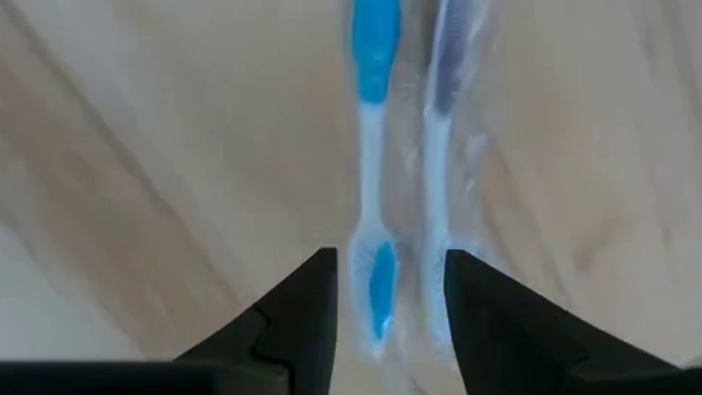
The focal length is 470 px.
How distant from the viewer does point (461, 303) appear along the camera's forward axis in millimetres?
92

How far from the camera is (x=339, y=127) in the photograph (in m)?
0.128

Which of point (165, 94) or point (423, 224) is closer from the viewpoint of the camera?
point (165, 94)

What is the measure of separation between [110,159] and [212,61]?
3.8cm

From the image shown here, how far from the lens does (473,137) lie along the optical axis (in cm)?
13.4

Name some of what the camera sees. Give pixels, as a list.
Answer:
- clear pack (407, 114)

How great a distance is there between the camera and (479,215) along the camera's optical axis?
0.142m

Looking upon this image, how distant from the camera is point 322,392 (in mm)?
83

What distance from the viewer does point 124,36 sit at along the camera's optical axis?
11.4 centimetres

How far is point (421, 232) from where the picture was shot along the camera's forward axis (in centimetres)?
14.2

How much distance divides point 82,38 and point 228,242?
0.065 metres

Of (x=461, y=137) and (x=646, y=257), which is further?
(x=646, y=257)

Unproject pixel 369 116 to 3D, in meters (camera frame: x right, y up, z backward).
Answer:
(0.005, 0.022, -0.128)

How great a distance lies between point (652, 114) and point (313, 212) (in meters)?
0.104

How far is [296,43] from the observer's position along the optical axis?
0.392 ft

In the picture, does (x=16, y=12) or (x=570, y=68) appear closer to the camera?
(x=16, y=12)

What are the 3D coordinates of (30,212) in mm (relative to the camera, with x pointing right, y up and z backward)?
(-87, -4, -126)
